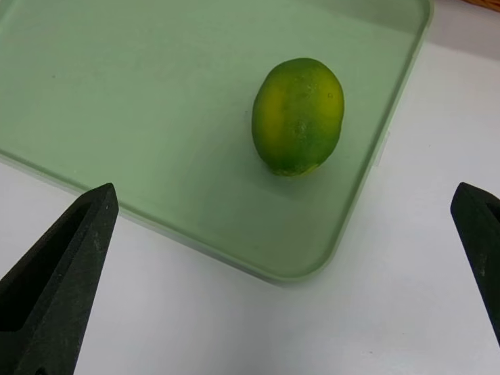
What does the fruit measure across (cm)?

around 6.0 cm

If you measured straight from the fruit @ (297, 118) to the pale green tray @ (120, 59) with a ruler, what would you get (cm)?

around 19.6 cm

